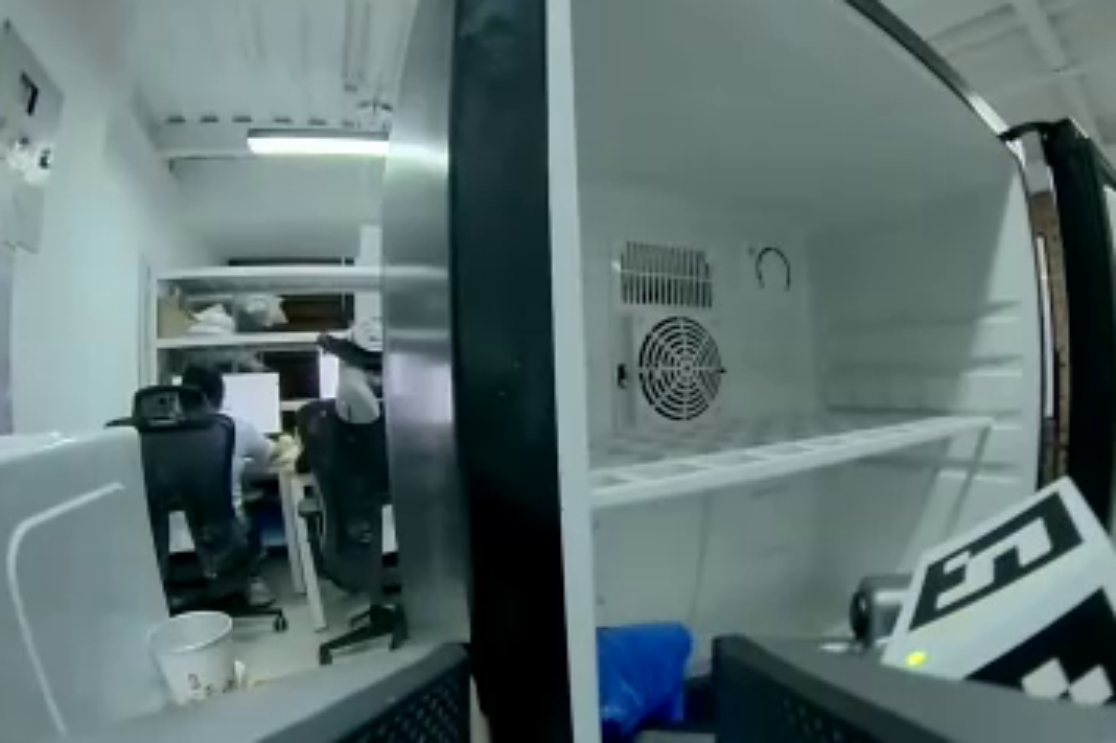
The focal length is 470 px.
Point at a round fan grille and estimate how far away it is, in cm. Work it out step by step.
Pixel: (678, 355)
Endpoints: (681, 318), (681, 418)
Apparent size = 418 − 318 = 100 px
Physical size ≈ 7.8 cm
Distance from the camera = focal length × physical size ÷ apparent size = 470 × 7.8 ÷ 100 = 36.7 cm
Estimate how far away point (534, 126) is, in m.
0.093
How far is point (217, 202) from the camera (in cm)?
275.0
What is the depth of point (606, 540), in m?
0.350
